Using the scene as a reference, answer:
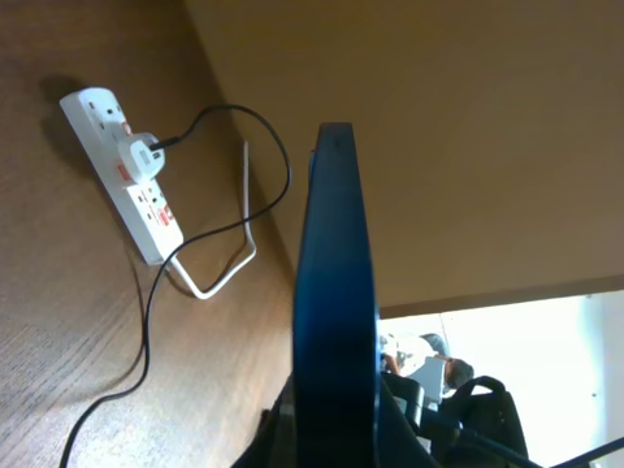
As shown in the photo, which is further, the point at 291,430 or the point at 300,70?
the point at 300,70

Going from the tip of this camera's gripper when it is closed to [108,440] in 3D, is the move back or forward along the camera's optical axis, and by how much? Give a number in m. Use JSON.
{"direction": "forward", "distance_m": 0.320}

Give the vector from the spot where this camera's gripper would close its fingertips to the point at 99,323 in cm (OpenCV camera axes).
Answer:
(-21.9, 5.6, 34.3)

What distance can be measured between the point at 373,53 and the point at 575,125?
38.0cm

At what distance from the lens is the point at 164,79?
25.57 inches

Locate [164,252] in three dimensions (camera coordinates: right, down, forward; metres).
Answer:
(-0.179, 0.023, 0.526)

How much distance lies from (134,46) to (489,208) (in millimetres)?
677

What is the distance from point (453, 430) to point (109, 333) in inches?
13.82

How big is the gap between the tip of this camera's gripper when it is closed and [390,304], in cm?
92.5

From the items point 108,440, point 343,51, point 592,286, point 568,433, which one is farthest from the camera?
point 568,433

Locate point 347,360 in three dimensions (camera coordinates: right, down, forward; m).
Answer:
(0.005, 0.019, 0.064)

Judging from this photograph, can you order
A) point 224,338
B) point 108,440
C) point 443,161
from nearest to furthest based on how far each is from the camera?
point 108,440
point 224,338
point 443,161

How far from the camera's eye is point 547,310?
9.037ft

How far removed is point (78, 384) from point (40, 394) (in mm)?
37

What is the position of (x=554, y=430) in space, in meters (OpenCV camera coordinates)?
(1.917, 1.559, 3.183)

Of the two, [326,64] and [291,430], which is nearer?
[291,430]

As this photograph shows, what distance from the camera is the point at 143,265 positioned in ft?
1.70

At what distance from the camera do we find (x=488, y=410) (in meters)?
0.28

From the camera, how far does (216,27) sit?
0.78 meters

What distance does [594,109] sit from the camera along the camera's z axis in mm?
697

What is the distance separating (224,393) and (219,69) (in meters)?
0.58

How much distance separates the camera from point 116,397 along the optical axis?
1.431ft

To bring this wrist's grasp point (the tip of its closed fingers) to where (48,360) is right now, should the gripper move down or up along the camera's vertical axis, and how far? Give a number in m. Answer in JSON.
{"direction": "down", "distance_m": 0.076}

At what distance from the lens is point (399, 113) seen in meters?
0.78

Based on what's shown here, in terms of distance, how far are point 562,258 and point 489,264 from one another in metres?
0.15

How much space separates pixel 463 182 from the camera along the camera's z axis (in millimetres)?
812
